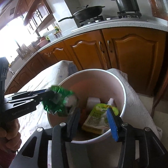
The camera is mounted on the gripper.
Prompt: Quick one: the pouch near column 98, row 117 nearer the lens than the bin near column 123, row 90? (yes/no)
Response: No

Prompt: The white block near column 93, row 101 or the green wrapper near column 58, row 101: which one is nearer the camera? Answer in a sentence.
Response: Pretty sure it's the green wrapper.

Prompt: Estimate how far from the lens the point at column 44, row 50 is. Use centimeters. Round it. Answer in a sentence.
Response: It's about 114 cm away.

Prompt: If I'm looking through this camera, how far away is the point at column 122, row 56? Use centimeters. Round it. Answer in a sentence.
Response: It's about 55 cm away.

Prompt: Compared with the point at column 72, row 51, is the point at column 94, row 72 closer to the camera? (yes/no)
Response: Yes

Prompt: Compare the depth of the point at column 25, row 79 and the point at column 100, row 88. Which is farther? Tell me briefly.
Response: Probably the point at column 25, row 79.

Prompt: The bin near column 123, row 90 to the green wrapper near column 58, row 101, how far? Use centimeters. Round it. Tell me briefly.
Response: Roughly 15 cm in a straight line.

